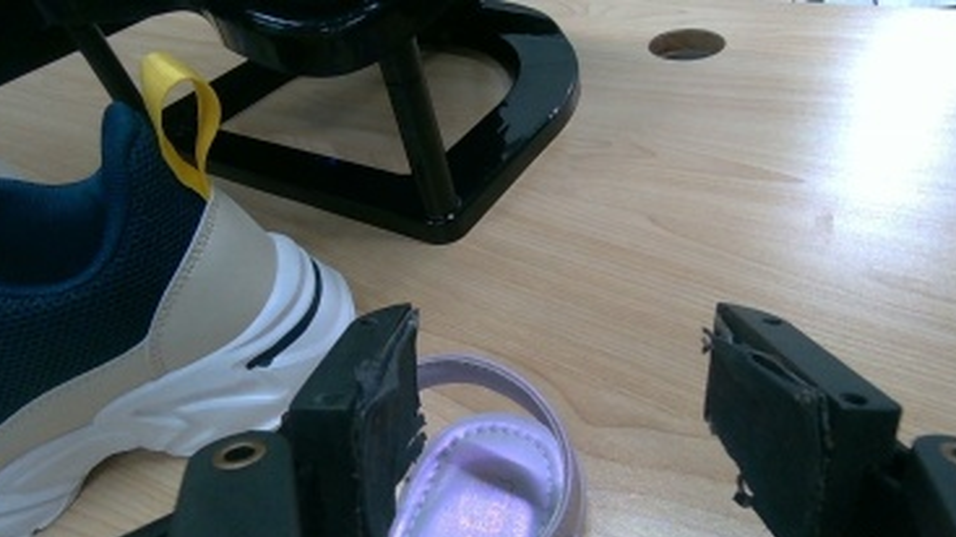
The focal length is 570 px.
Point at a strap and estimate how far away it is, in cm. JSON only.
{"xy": [165, 71], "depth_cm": 15.7}
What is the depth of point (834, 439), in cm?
6.9
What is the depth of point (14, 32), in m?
0.513
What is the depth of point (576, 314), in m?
0.225
